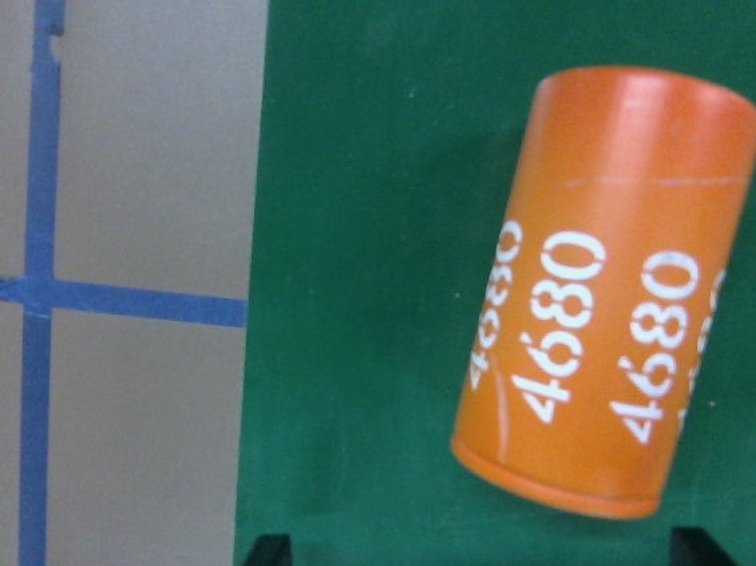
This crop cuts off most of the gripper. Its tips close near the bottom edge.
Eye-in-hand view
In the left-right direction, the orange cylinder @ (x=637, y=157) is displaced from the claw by 28 mm right.
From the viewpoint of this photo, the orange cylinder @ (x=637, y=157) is 119 mm away.
